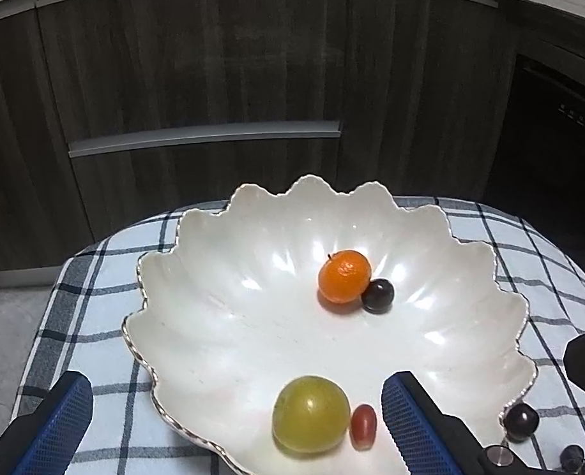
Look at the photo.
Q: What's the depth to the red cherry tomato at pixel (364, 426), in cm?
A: 22.5 cm
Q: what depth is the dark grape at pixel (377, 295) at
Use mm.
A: 314 mm
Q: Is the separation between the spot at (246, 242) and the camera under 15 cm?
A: no
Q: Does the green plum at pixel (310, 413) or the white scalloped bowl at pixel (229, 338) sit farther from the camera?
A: the white scalloped bowl
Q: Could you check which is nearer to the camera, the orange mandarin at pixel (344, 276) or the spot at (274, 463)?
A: the spot at (274, 463)
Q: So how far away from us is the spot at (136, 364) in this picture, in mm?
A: 269 mm
